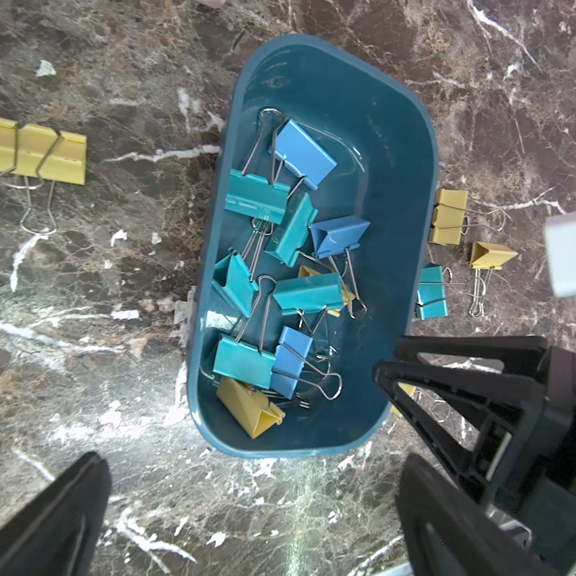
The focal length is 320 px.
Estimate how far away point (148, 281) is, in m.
0.231
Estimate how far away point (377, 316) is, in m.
0.264
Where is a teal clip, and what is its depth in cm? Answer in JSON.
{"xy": [305, 294], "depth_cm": 25.0}
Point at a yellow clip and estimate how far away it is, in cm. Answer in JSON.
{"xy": [250, 406], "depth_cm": 22.0}
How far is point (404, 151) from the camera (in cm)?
25.0
